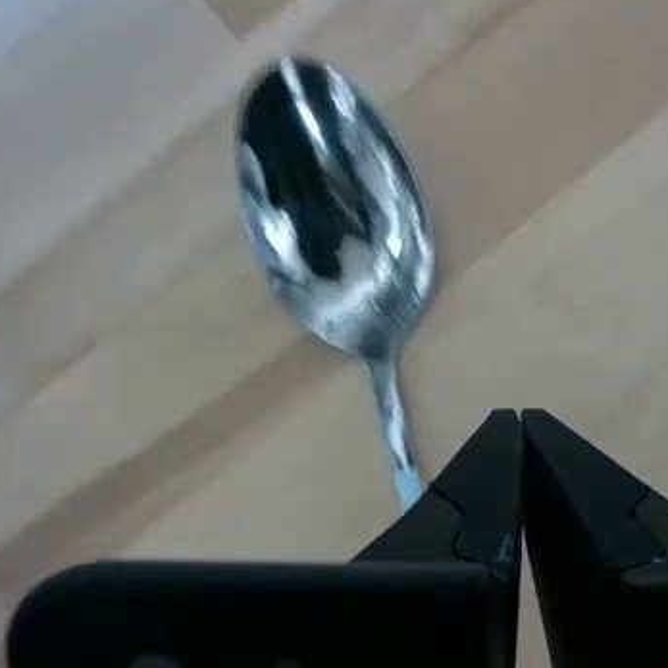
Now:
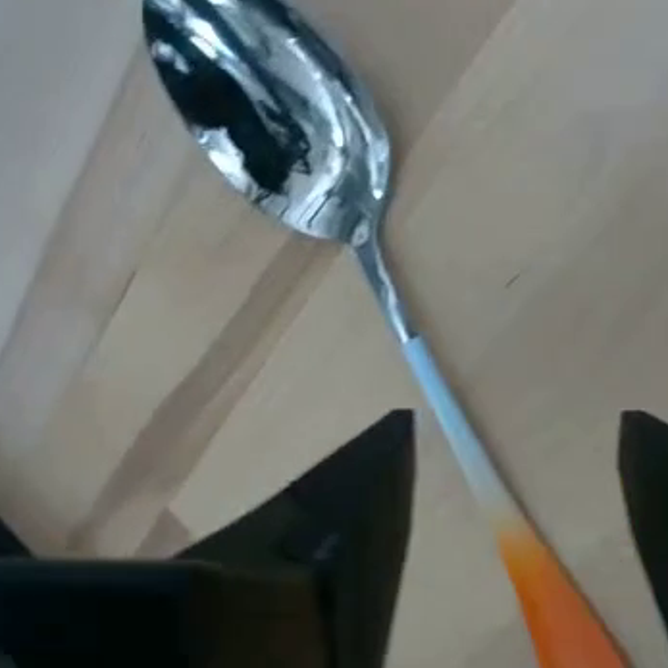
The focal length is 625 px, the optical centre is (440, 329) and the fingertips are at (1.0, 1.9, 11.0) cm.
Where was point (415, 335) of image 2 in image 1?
[412, 465]
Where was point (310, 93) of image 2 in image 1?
[385, 202]
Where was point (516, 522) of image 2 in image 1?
out of view
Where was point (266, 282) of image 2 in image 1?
[255, 381]
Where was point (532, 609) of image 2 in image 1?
out of view
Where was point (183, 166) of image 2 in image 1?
[202, 244]
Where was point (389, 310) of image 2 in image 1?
[391, 435]
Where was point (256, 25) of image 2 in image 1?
[362, 136]
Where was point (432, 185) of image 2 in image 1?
[457, 326]
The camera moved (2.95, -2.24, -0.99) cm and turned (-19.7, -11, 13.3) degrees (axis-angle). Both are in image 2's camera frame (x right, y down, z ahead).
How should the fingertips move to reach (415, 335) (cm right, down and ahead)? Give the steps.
Same point in image 1: (412, 465)
Lens distortion: small
Without the rotation = (412, 465) rotated by (19.7, 11, -13.3) degrees = (539, 238)
Shift in x = 539 − 415 = 124 px
Pixels from centre = 539 − 440 = 99 px
Depth = (focal length × move right − pixels from centre × move ahead) ÷ shift = (625 × 2.95 − 99 × (-0.99)) ÷ 124 = (1843.75 − (-98.01)) ÷ 124 = 1941.76 ÷ 124 = 15.7 cm
Right of the camera = (x − centre x) × depth ÷ focal length = (415 − 440) × 15.7 ÷ 625 = -0.6 cm
Down from the camera = (y − centre y) × depth ÷ focal length = (335 − 329) × 15.7 ÷ 625 = 0.2 cm
Offset = (right, down, depth) − fingertips = (-0.6, 0.2, 15.7) − (1.0, 1.9, 11.0) = (-1.6, -1.7, 4.7) cm
Between the fingers? no
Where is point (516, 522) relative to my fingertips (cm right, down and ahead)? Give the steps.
Same point in image 1: out of view, so can't triangulate
Depth ≈ 16.3 cm
Right of the camera = (x − centre x) × depth ÷ focal length = (516 − 440) × 16.3 ÷ 625 = 2.0 cm
Down from the camera = (y − centre y) × depth ÷ focal length = (522 − 329) × 16.3 ÷ 625 = 5.0 cm
Offset = (right, down, depth) − fingertips = (2.0, 5.0, 16.3) − (1.0, 1.9, 11.0) = (1.0, 3.1, 5.3) cm
Between the fingers? no
